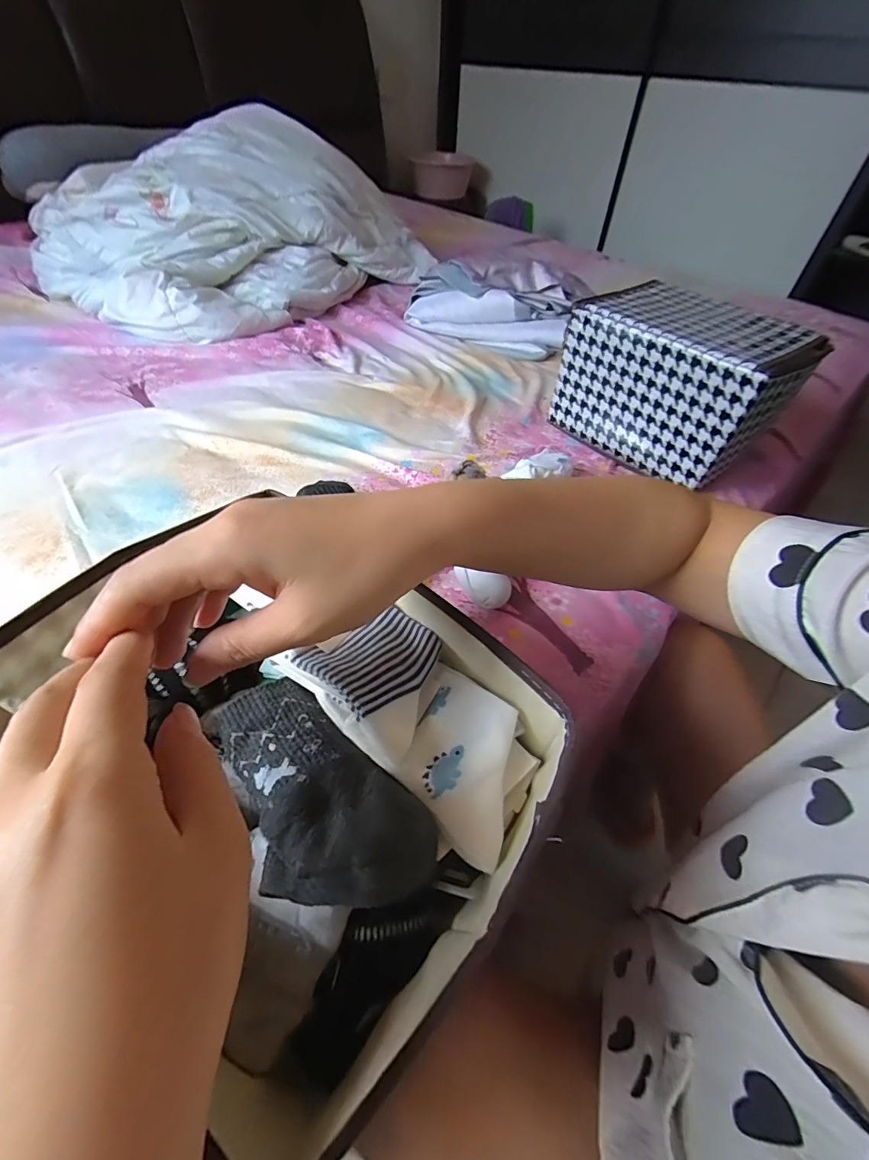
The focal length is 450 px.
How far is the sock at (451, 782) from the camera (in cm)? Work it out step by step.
Endpoints: (457, 672), (457, 855)
Actual size ≈ 9.9 cm
Size in pixels = 855 - 672 = 183 px
Depth = focal length · actual size / size in pixels = 450 · 9.9 / 183 = 24.3 cm
